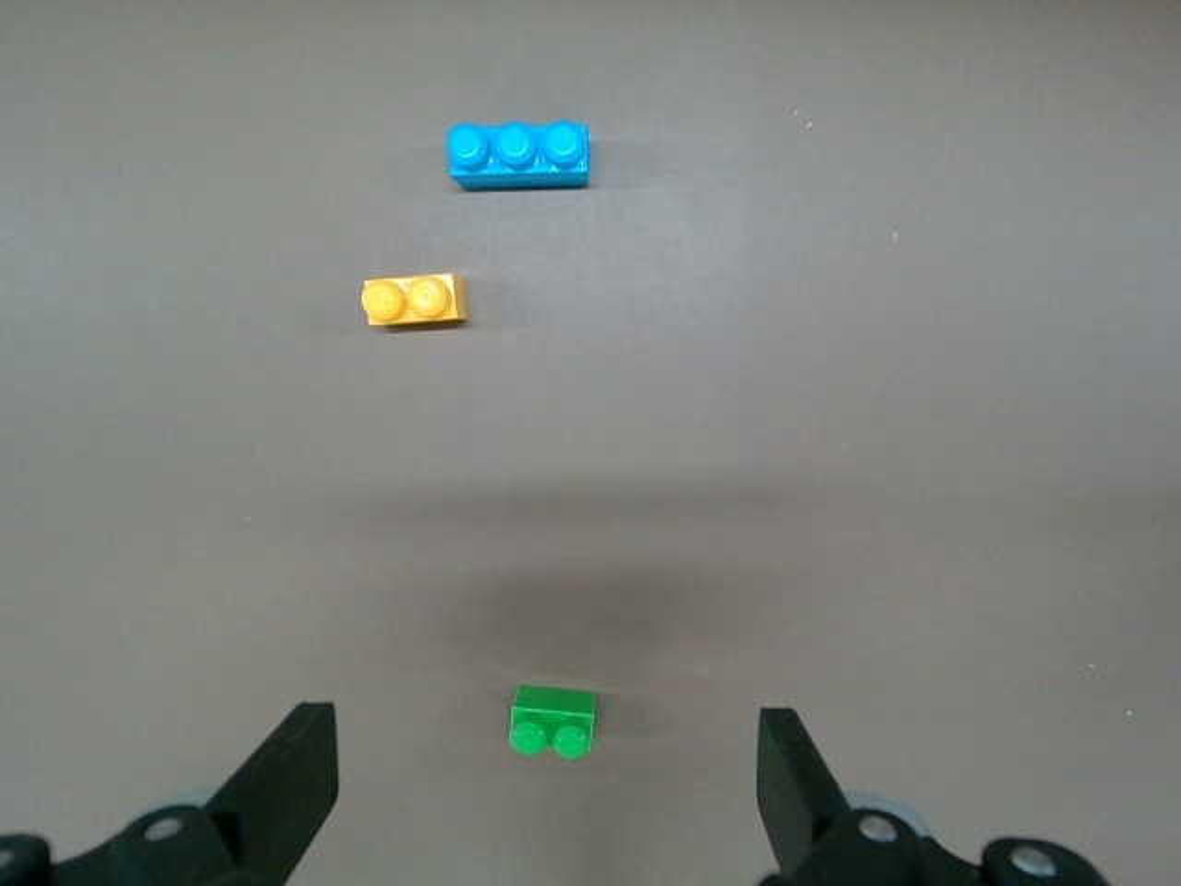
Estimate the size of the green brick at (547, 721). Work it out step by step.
Physical size ≈ 6.2 cm
Edges: (512, 718), (593, 725)
Size in the image = √((593 - 512)² + (725 - 718)²) = 81 px
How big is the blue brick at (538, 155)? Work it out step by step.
Physical size ≈ 9.3 cm
Edges: (449, 155), (589, 155)
Size in the image = 589 - 449 = 140 px
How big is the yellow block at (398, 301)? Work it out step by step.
Physical size ≈ 7.0 cm
Edges: (362, 304), (463, 297)
Size in the image = √((463 - 362)² + (304 - 297)²) = 101 px
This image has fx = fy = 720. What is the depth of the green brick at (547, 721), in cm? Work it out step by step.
Distance = focal length · physical size / size in the image = 720 · 6.2 / 81 = 55.1 cm
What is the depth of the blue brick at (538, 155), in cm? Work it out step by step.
Distance = focal length · physical size / size in the image = 720 · 9.3 / 140 = 47.8 cm
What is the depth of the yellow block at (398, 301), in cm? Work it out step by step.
Distance = focal length · physical size / size in the image = 720 · 7.0 / 101 = 49.9 cm
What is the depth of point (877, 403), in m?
0.544
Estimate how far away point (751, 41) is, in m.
0.504
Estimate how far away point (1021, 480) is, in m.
0.553
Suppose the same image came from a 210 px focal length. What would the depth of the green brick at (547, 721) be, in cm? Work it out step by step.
Distance = focal length · physical size / size in the image = 210 · 6.2 / 81 = 16.1 cm
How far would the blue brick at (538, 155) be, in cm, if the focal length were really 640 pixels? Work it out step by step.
Distance = focal length · physical size / size in the image = 640 · 9.3 / 140 = 42.5 cm
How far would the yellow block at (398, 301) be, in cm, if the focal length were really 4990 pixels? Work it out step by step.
Distance = focal length · physical size / size in the image = 4990 · 7.0 / 101 = 345.8 cm
